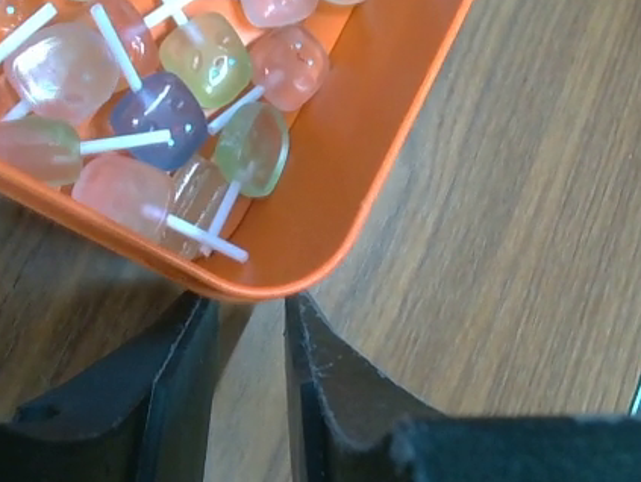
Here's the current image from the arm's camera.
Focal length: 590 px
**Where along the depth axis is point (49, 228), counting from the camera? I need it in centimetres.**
around 13.6cm

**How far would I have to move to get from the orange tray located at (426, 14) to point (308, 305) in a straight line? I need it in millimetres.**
around 69mm

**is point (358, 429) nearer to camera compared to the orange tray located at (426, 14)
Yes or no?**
yes

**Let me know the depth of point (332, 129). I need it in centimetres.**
around 13.6cm

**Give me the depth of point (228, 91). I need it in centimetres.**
around 14.1cm

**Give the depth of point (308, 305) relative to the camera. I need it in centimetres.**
around 12.7cm

